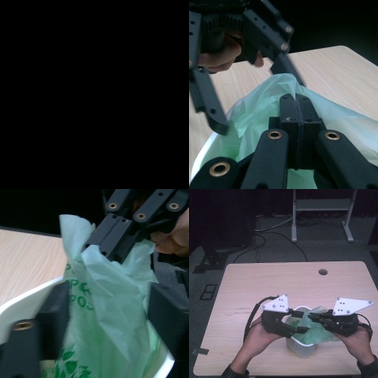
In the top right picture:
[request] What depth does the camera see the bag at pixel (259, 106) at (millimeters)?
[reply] 123
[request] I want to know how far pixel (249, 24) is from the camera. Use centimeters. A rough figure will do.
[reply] 14
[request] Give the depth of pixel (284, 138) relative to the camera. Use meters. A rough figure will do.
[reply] 0.07
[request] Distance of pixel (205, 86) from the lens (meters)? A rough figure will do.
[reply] 0.10
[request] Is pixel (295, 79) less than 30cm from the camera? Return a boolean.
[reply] true
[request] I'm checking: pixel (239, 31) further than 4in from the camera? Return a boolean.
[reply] true
